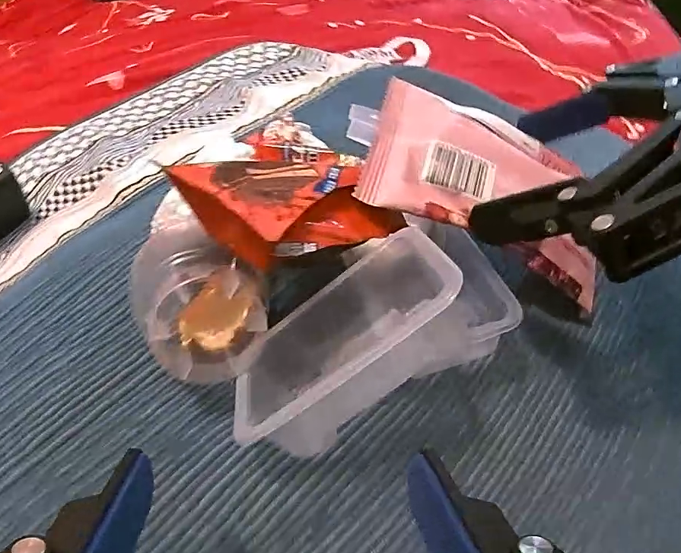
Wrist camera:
greater camera distance (pixel x=109, y=259, pixel x=514, y=363) = pixel x=109, y=259
depth at pixel x=621, y=121 (centimetres) = 39.2
sensor-to-pixel x=85, y=99 distance (centimetres) = 44.8
proximity winner pixel x=238, y=344 vs pixel x=152, y=146 = pixel x=238, y=344
depth at pixel x=391, y=201 (centimetres) = 18.3
straight-line distance pixel x=109, y=259 to pixel x=391, y=201 (centimetres) = 16.8
